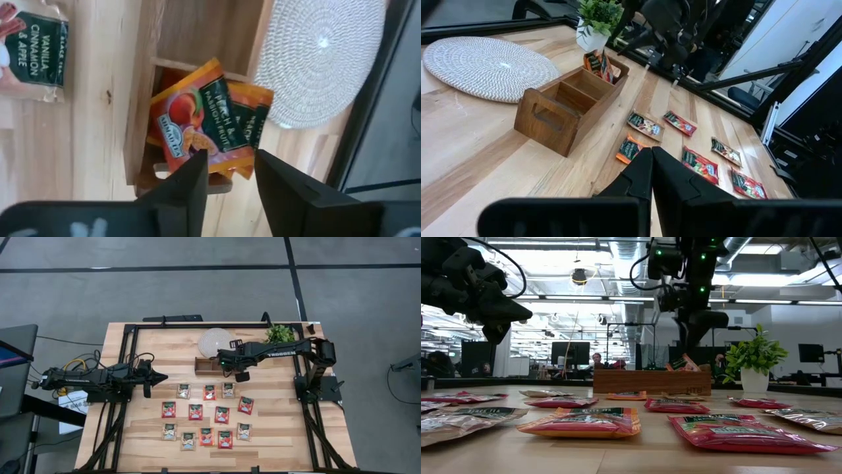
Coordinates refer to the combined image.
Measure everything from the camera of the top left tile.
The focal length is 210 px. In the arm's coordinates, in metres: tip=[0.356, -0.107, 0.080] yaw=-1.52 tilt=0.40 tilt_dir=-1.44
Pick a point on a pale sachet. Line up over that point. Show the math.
Pale sachet: at (36, 53)
Spot straight below the gripper: (182, 110)
Offset right in the image ≈ -0.096 m
Offset up in the image ≈ 0.049 m
Image right, in the arm's axes = (cos(yaw), sin(yaw)) = (cos(-1.52), sin(-1.52)) = (0.051, -0.999)
Image up, in the arm's axes = (-sin(yaw), cos(yaw)) = (0.999, 0.051)
Move = offset right × image right + offset up × image up = -0.096 × (0.051, -0.999) + 0.049 × (0.999, 0.051) = (0.044, 0.098) m
New position = tip + move = (0.356, -0.107) + (0.044, 0.098) = (0.400, -0.009) m
Distance to move = √(0.044² + 0.098²) = 0.107 m
Lined up already (within 0.02 m)? 0.107 ≥ 0.02, so no
